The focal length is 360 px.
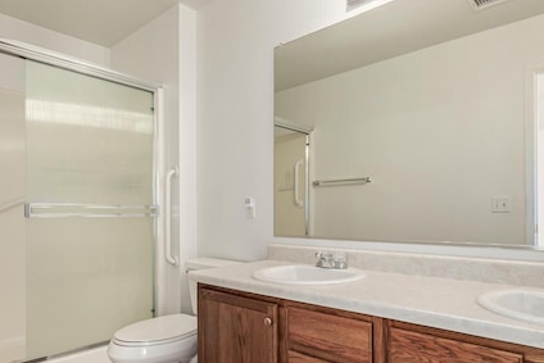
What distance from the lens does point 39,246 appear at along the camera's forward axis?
2.09 metres

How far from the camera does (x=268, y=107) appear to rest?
84.3 inches

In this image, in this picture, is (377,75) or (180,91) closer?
(377,75)

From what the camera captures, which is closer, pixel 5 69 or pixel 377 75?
pixel 377 75

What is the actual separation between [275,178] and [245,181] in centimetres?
24

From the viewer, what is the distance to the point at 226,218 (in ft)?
7.70

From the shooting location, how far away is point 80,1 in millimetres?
2590

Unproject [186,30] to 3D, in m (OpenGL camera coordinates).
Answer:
(-0.59, 1.04, -2.62)

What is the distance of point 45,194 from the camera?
2.11 meters

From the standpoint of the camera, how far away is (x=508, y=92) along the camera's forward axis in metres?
1.35

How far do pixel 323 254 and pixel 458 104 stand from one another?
859 millimetres

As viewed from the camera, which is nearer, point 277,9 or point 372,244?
point 372,244

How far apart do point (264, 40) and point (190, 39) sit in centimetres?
71

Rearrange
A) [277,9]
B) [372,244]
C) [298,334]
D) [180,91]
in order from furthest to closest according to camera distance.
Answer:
1. [180,91]
2. [277,9]
3. [372,244]
4. [298,334]

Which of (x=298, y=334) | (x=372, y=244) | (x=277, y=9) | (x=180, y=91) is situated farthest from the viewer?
(x=180, y=91)

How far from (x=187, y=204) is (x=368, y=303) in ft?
5.65

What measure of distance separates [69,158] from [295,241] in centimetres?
145

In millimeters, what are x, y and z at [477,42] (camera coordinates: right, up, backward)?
(810, 539, -1442)

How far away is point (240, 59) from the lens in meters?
2.33

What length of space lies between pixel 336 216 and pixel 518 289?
33.2 inches

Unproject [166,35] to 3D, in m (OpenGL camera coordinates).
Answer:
(-0.75, 1.03, -2.69)

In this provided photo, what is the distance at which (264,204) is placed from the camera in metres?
2.12

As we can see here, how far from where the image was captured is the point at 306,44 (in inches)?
78.1
